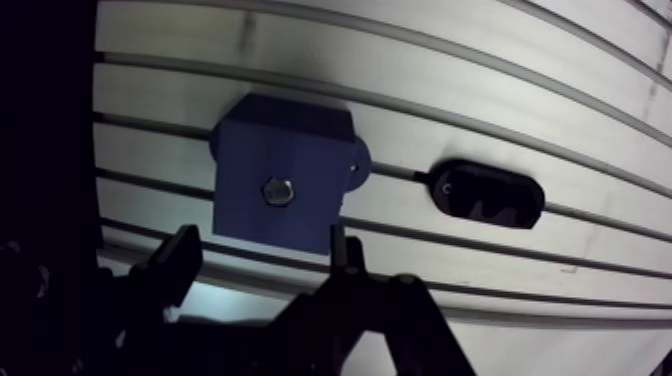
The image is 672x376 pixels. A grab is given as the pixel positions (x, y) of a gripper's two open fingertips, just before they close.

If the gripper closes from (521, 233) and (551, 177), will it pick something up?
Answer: No

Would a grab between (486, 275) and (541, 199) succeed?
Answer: No

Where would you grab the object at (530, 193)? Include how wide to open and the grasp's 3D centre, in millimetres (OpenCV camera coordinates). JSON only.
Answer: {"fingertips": [[477, 225], [502, 163]], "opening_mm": 56, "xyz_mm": [125, -2, 284]}

